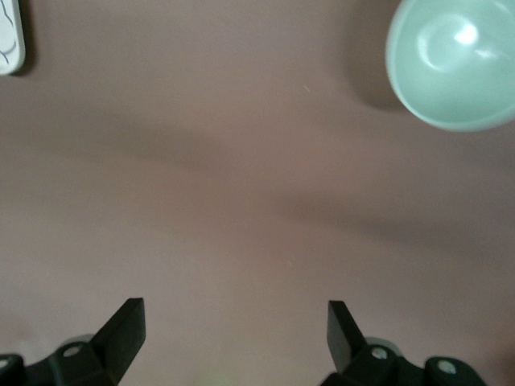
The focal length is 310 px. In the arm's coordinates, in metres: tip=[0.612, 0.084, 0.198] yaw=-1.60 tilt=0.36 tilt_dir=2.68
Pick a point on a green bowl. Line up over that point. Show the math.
Green bowl: at (451, 47)
Where the gripper would land: (276, 171)
Gap right in the image ≈ 0.145 m
Gap up in the image ≈ 0.124 m
Image right, in the arm's axes = (cos(yaw), sin(yaw)) = (cos(-1.60), sin(-1.60)) = (-0.029, -1.000)
Image up, in the arm's axes = (-sin(yaw), cos(yaw)) = (1.000, -0.029)
Move = gap right * image right + gap up * image up = 0.145 * (-0.029, -1.000) + 0.124 * (1.000, -0.029) = (0.120, -0.149) m
Goal = tip + move = (0.612, 0.084) + (0.120, -0.149) = (0.732, -0.065) m
Distance to move = sqrt(0.120^2 + (-0.149)^2) = 0.191 m
Lined up to begin with (within 0.02 m)? 0.191 >= 0.02, so no
